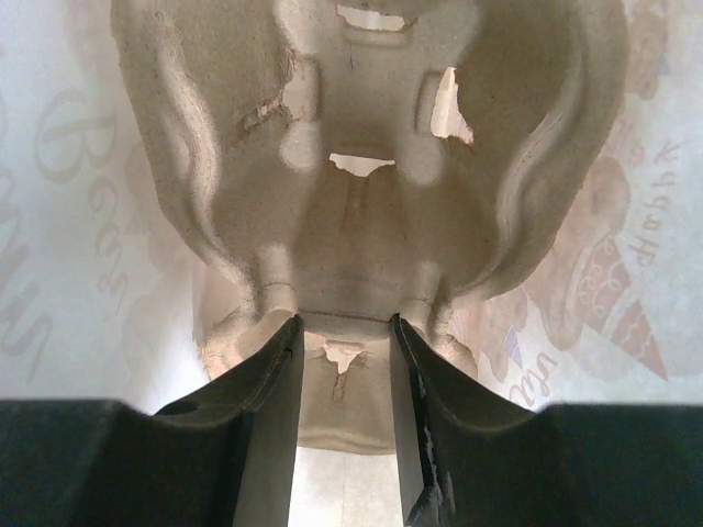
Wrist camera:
The surface at (453, 303) has a depth from the camera of 14.0 cm.
The camera is separated from the surface at (444, 228) by 14.0 cm.
The surface at (208, 188) lies at roughly 12.2 cm from the camera.
